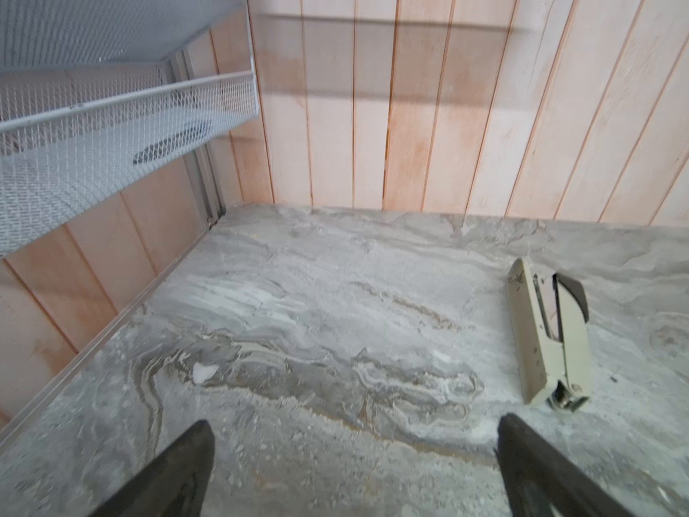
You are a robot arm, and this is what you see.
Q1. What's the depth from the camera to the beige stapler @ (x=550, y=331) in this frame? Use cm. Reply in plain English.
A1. The distance from the camera to the beige stapler @ (x=550, y=331) is 23.9 cm.

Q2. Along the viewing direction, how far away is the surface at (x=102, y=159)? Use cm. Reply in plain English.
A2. From the lens, the surface at (x=102, y=159) is about 20.1 cm away.

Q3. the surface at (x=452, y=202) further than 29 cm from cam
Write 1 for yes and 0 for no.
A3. 1

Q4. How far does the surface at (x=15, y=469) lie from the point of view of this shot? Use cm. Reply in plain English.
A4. The estimated depth of the surface at (x=15, y=469) from the camera is 19.0 cm.

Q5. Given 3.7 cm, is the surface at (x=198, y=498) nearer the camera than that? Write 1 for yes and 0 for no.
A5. 0

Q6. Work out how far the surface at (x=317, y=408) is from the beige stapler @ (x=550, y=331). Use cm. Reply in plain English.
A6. The surface at (x=317, y=408) and the beige stapler @ (x=550, y=331) sit about 20.3 cm from each other.

